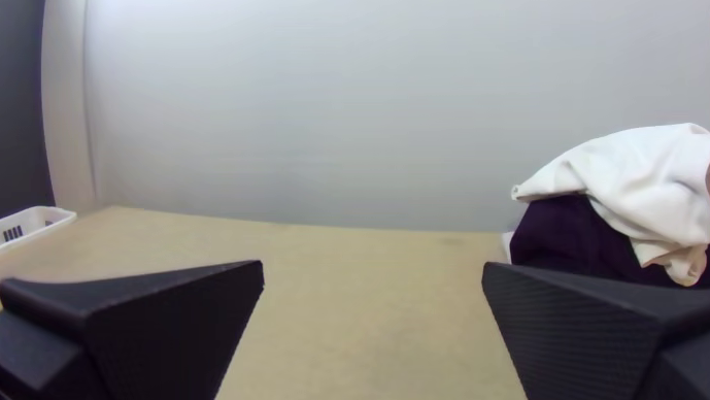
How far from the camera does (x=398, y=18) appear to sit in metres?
0.602

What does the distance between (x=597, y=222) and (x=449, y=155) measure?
37.6 centimetres

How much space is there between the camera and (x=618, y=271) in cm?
27.3

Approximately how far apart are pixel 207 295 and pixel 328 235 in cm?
50.7

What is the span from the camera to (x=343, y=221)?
2.480 feet

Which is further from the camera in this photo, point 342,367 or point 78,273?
point 78,273

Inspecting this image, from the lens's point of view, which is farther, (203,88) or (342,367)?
(203,88)

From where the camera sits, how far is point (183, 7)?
75.0cm

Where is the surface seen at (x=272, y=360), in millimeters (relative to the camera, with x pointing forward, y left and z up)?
(290, 75, -144)

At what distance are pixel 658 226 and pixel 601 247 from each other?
7.5cm

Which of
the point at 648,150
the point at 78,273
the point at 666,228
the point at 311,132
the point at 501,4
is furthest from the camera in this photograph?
the point at 311,132

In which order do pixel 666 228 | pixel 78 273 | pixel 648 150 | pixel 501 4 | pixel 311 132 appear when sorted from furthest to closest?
pixel 311 132 → pixel 501 4 → pixel 78 273 → pixel 648 150 → pixel 666 228

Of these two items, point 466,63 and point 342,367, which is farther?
point 466,63

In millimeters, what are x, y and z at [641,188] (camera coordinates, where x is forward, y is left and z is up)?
(234, -249, 6)

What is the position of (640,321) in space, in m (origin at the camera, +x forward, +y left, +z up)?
(0.040, -0.045, -0.020)

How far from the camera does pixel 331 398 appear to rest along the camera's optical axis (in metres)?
0.243

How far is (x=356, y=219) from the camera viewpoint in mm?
745

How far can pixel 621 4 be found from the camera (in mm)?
446

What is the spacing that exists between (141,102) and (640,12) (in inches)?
49.58

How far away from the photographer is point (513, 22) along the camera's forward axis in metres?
0.535

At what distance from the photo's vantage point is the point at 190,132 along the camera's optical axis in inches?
33.00

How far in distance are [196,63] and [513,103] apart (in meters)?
0.737

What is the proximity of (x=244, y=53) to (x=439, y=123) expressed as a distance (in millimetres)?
460
